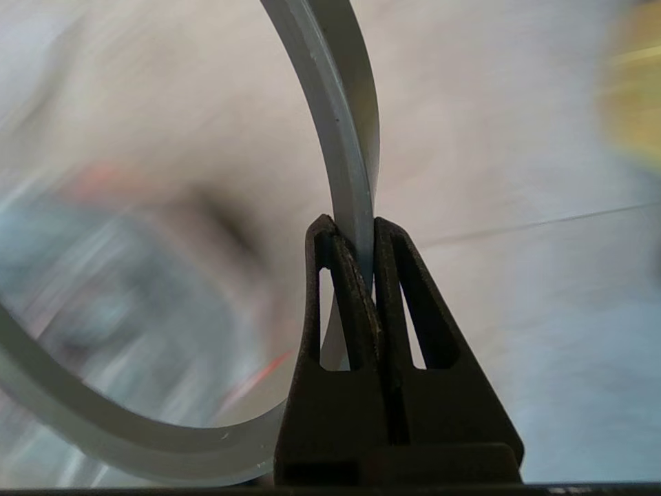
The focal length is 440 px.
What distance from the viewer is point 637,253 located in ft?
1.86

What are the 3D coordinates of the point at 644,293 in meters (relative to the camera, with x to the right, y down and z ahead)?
(0.412, 0.060, 0.578)

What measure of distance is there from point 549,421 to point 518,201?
1.038 ft

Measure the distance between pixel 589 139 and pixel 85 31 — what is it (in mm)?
640

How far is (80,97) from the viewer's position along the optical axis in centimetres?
57.0

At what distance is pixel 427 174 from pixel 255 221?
0.750 ft

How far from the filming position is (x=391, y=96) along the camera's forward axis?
21.10 inches

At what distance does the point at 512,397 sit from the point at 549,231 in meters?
0.24

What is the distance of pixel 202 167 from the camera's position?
573mm

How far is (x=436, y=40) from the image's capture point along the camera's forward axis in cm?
51.9

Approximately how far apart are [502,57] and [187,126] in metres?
0.39

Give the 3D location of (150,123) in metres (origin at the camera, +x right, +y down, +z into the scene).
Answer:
(-0.232, -0.160, 0.570)

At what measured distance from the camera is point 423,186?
560mm

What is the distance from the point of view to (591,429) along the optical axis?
618 millimetres

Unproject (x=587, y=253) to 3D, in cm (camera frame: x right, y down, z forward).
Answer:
(33.2, 0.8, 57.0)

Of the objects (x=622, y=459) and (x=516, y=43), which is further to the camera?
(x=622, y=459)

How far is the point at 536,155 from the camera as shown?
544 millimetres

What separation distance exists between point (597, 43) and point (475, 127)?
0.16m

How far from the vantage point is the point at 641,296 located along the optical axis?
1.899ft
